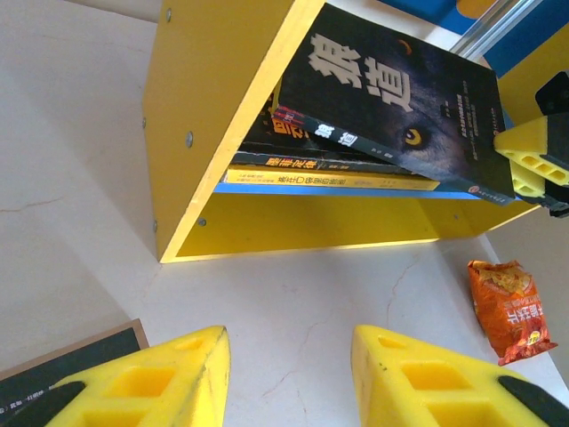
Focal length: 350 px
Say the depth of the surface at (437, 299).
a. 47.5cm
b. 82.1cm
a.
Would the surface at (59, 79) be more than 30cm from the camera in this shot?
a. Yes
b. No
a.
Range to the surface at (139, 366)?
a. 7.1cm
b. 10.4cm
a.
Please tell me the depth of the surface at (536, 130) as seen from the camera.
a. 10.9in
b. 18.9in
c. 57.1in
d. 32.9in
a.
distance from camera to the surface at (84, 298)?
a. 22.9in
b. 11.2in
b.
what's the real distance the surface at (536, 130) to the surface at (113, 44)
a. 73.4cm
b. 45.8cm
b.
